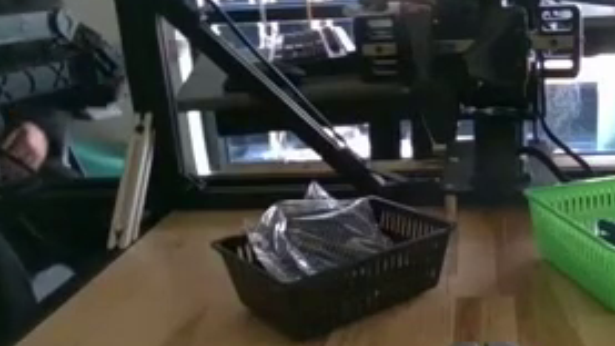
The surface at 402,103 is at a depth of 112.6 cm.
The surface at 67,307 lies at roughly 59.2 cm from the camera.
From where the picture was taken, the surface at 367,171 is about 76.4 cm away.
